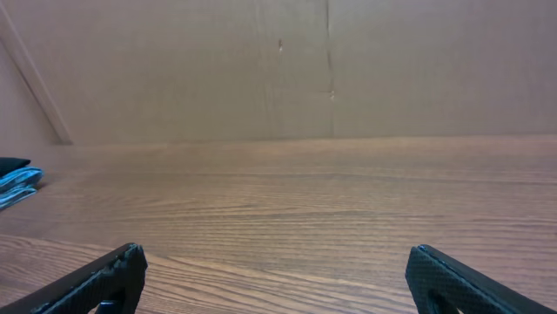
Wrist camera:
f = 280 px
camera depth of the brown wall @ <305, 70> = 58.9 cm
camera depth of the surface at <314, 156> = 56.6 cm
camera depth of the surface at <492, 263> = 28.7 cm
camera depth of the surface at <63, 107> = 83.5 cm
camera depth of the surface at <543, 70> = 47.5 cm
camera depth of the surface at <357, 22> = 52.4 cm
